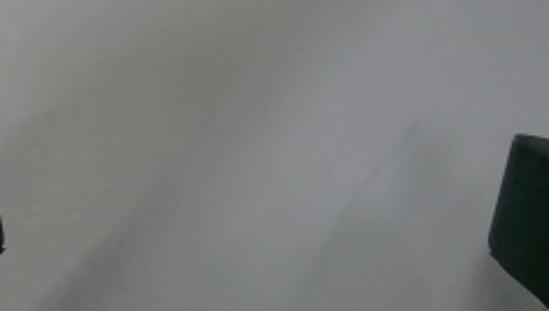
How far is point [218, 19] from point [244, 213]?
[A] 18.4 centimeters [B] 6.0 centimeters [C] 12.6 centimeters [D] 8.7 centimeters
=> B
How far is it from point [260, 73] over to point [61, 141]?
[A] 2.8 centimeters [B] 5.7 centimeters
=> B
How far off is point [150, 270] from whoever took this picture?
[A] 7.3 centimeters [B] 11.7 centimeters [C] 18.9 centimeters [D] 30.5 centimeters
=> B
What depth would a depth sensor at the camera report for point [218, 19]?
[A] 29.5 centimeters [B] 117.1 centimeters [C] 58.7 centimeters [D] 14.8 centimeters
=> D
Please tell me the depth of point [61, 141] as seen from the camera.
[A] 8.2 centimeters [B] 13.1 centimeters
=> B
